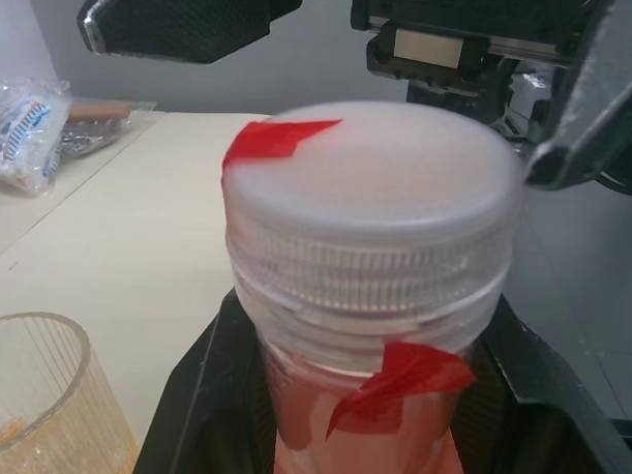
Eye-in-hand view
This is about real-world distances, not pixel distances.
Question: Distance from point (11, 465) to point (370, 107)? Answer in a sentence.
Answer: It's about 15.3 centimeters.

Question: At what distance from the camera does point (11, 465) appear? Answer in a sentence.
Answer: Its depth is about 12.6 centimeters.

Question: Estimate the distance from the camera to point (370, 107). Tell me briefly.
Answer: About 7.0 centimeters.

Question: I want the depth gap: how far behind point (340, 143) is point (114, 110)? Tell me briefly.
Answer: About 50.3 centimeters.

Question: What's the distance from my viewpoint to point (240, 333)? Answer in a sentence.
Answer: The camera is 6.4 centimeters from point (240, 333).

